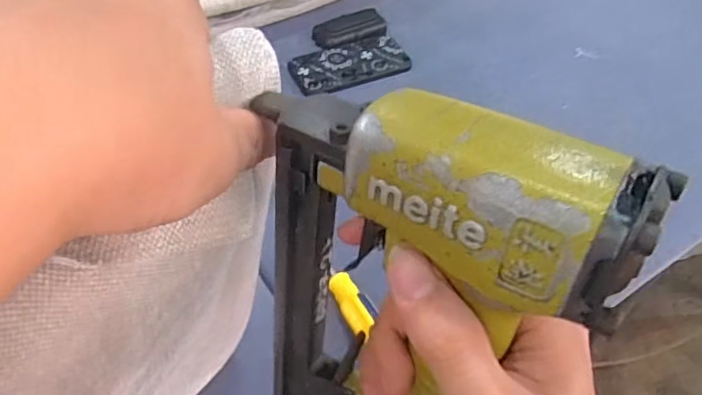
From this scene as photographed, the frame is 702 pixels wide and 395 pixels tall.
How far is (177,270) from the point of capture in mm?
233

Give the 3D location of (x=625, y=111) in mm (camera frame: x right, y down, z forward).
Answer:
(368, -116, 822)

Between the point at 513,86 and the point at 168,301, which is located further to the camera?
the point at 513,86

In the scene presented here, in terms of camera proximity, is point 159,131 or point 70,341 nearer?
point 159,131

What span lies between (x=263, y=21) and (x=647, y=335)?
4.031 ft

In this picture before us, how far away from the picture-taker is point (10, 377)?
18.3 centimetres

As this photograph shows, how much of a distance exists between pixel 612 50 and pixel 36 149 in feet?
3.066

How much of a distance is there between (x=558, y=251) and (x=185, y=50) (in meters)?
0.118

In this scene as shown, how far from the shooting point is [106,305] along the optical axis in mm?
204

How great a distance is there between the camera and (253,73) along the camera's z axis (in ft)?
0.745

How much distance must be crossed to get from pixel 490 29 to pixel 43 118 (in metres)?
0.890

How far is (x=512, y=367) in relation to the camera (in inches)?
8.42

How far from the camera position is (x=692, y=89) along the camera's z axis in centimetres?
84.1

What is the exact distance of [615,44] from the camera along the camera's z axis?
36.17 inches

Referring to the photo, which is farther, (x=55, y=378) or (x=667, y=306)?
(x=667, y=306)

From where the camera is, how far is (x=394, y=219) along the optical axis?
19.3 cm

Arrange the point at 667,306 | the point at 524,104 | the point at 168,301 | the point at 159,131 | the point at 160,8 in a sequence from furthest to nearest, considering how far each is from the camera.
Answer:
the point at 667,306
the point at 524,104
the point at 168,301
the point at 160,8
the point at 159,131

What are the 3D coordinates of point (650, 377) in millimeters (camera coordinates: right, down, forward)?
(699, 422, 1442)

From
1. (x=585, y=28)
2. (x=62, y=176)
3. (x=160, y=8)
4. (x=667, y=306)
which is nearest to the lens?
(x=62, y=176)

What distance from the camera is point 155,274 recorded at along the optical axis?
219mm

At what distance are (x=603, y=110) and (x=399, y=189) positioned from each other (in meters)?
0.726

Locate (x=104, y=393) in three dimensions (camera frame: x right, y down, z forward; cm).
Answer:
(-11.0, 8.7, 25.4)

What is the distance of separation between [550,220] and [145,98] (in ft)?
0.361
